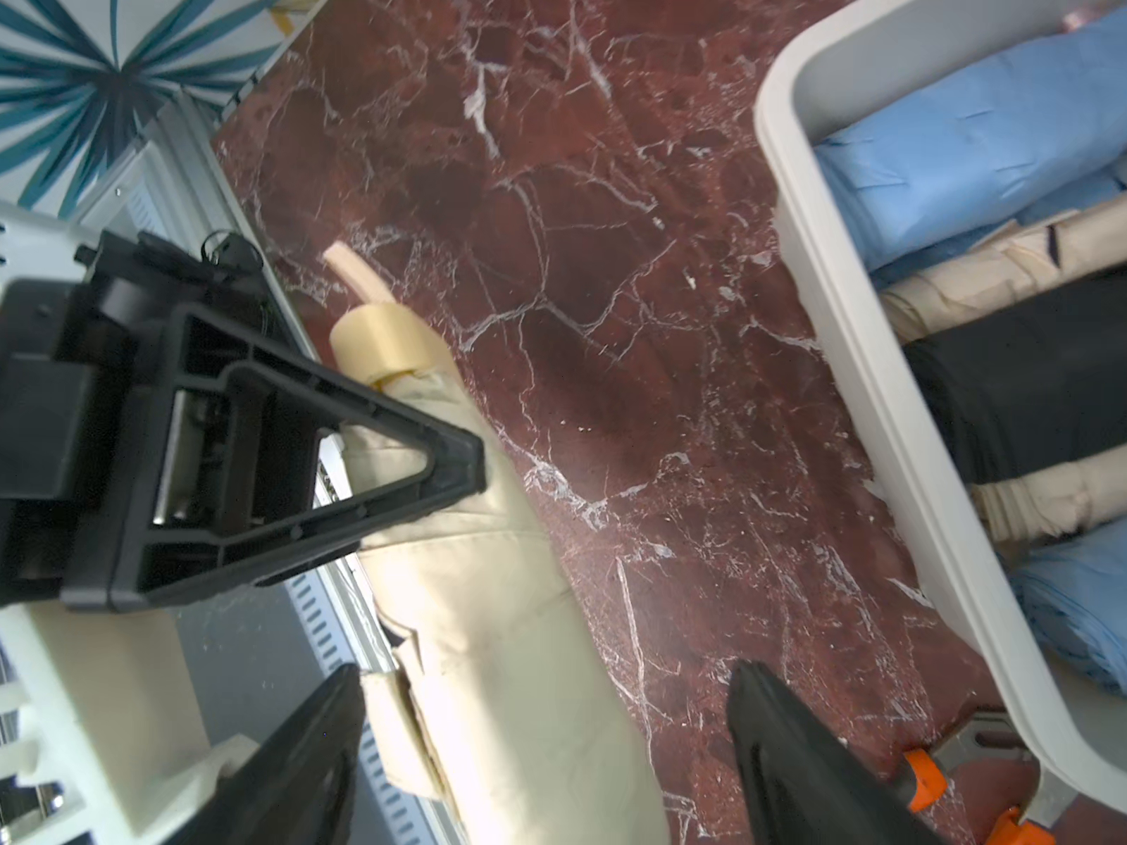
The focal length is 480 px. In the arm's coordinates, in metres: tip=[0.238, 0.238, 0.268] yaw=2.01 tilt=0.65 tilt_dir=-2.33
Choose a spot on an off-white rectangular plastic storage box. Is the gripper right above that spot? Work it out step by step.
Off-white rectangular plastic storage box: at (1102, 729)
Spot straight below the gripper: (591, 623)
Gap right in the image: about 0.172 m
Gap up in the image: about -0.042 m
Image right, in the arm's axes = (cos(yaw), sin(yaw)) = (cos(2.01), sin(2.01)) = (-0.425, 0.905)
Image up, in the arm's axes = (-sin(yaw), cos(yaw)) = (-0.905, -0.425)
Move = gap right * image right + gap up * image up = 0.172 * (-0.425, 0.905) + (-0.042) * (-0.905, -0.425) = (-0.035, 0.174) m
New position = tip + move = (0.238, 0.238) + (-0.035, 0.174) = (0.203, 0.412) m
Length of the move = sqrt((-0.035)^2 + 0.174^2) = 0.177 m
Lined up (within 0.02 m)? 0.177 >= 0.02, so no
